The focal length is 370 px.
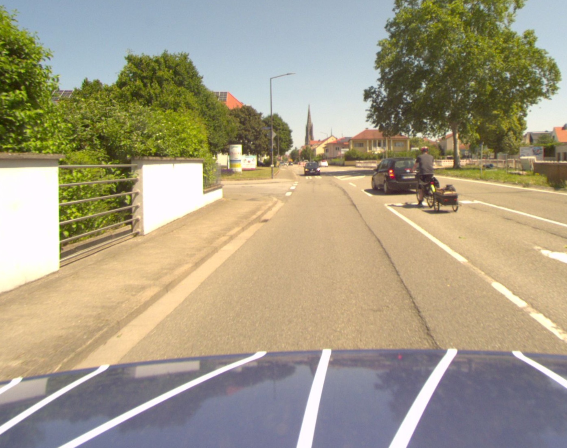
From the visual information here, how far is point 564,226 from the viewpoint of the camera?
775 centimetres

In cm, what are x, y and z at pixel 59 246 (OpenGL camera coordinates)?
(-308, -25, -574)

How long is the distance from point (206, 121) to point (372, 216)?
27753mm

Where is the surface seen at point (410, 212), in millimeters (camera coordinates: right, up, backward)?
(3977, 362, -11130)

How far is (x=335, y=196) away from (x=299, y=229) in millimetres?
7826

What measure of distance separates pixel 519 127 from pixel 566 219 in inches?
2561

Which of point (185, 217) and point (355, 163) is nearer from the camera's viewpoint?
point (185, 217)

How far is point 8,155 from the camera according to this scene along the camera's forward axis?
16.2ft

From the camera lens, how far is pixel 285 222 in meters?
10.5

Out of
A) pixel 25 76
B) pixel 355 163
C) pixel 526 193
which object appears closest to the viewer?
pixel 25 76

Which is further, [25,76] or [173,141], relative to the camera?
[173,141]

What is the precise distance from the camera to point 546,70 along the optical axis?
89.7ft

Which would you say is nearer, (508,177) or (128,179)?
(128,179)

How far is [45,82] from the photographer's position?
17.4 ft

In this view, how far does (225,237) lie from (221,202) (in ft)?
23.0

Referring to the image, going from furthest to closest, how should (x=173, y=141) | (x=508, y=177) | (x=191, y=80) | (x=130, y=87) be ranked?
(x=191, y=80), (x=130, y=87), (x=508, y=177), (x=173, y=141)

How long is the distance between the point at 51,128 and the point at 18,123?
1469mm

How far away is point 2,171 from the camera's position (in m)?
4.44

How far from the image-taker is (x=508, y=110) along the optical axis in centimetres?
3015

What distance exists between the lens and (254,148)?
2076 inches

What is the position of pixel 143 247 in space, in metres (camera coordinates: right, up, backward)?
(-2.58, -0.39, -7.57)

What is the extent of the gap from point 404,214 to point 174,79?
3234cm

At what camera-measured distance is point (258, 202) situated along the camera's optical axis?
15.0 meters
